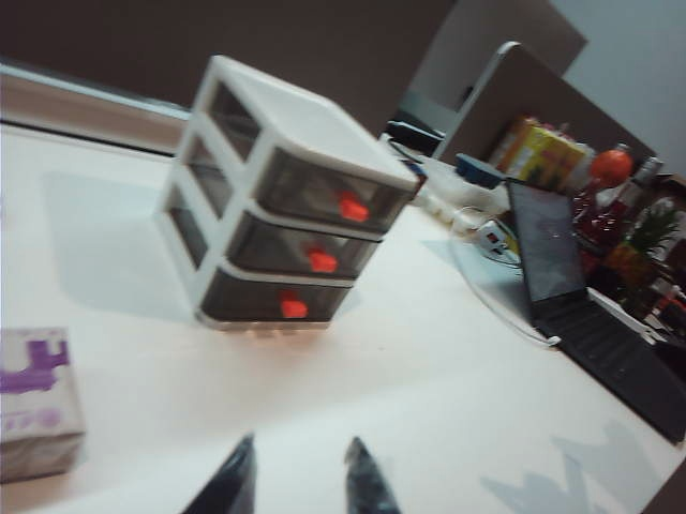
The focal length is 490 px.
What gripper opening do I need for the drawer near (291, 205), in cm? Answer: Approximately 4.0 cm.
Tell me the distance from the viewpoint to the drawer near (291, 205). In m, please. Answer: Approximately 0.339 m.
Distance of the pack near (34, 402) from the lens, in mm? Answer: Approximately 225 mm.
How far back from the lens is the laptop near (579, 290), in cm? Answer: Approximately 87.1 cm.
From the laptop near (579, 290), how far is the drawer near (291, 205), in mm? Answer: Approximately 702 mm.
